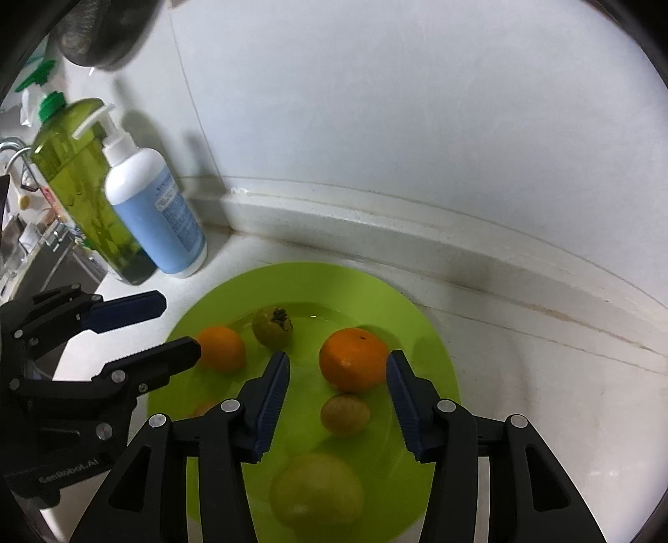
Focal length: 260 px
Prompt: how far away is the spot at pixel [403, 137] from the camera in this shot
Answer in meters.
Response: 0.140 meters

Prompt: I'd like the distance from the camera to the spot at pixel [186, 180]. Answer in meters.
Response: 0.243 meters

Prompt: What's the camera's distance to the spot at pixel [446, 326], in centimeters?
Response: 18.9 centimeters

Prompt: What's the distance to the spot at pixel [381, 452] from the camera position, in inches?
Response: 5.3 inches

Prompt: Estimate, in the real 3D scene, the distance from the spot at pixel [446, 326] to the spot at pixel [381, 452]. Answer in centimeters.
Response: 10.7 centimeters

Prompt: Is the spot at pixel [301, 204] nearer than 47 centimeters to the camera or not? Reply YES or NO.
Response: YES

